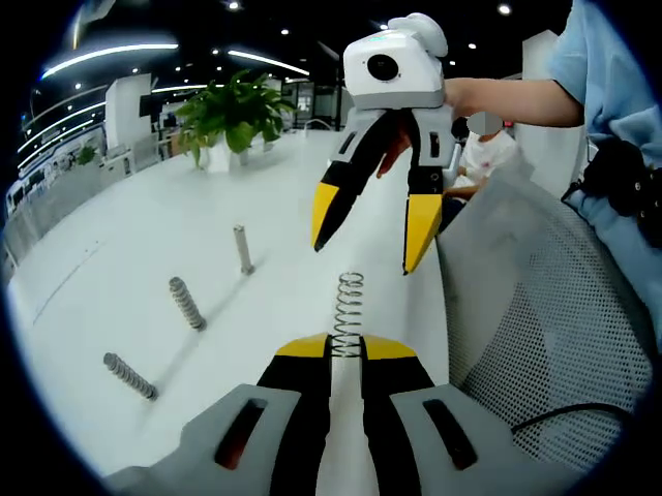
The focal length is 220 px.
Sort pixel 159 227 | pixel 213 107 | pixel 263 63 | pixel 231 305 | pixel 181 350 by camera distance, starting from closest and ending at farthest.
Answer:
pixel 181 350
pixel 231 305
pixel 159 227
pixel 213 107
pixel 263 63

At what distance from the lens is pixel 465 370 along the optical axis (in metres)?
0.156

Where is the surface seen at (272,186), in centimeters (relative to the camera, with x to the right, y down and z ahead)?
(-15.2, -12.4, 46.7)

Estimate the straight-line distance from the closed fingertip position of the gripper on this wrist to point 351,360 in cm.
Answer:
5.7

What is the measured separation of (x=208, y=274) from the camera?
223mm

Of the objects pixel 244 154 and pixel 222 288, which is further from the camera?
pixel 244 154

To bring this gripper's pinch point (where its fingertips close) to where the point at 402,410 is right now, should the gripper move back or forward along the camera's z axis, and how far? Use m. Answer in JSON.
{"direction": "back", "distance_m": 0.068}

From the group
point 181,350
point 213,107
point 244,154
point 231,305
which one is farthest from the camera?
point 244,154

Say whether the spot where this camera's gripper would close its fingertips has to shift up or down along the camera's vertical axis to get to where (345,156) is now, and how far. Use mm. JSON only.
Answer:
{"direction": "up", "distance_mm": 123}

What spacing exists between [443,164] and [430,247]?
0.658 feet

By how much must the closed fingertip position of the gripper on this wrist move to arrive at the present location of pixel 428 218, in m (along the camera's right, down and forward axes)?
(0.049, -0.072, 0.007)

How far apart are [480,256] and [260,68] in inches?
247.55

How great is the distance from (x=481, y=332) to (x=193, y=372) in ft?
0.874

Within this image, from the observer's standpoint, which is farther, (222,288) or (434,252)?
(434,252)

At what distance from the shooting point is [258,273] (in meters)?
0.234

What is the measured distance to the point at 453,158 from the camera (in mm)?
124

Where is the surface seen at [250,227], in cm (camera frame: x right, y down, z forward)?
(-13.6, -2.1, 31.4)

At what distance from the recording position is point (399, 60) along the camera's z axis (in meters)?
0.106

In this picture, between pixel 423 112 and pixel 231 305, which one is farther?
pixel 231 305

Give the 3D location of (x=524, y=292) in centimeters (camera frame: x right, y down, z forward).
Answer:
(18.3, 5.1, 15.5)

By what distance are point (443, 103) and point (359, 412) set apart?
23.8 centimetres

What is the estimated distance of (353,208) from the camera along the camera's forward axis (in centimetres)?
39.6

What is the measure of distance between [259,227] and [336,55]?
2069 millimetres

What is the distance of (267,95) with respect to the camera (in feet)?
1.553

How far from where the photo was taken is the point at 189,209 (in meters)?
0.359

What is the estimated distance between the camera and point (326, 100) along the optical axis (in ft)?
15.542

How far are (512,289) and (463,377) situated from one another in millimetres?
101
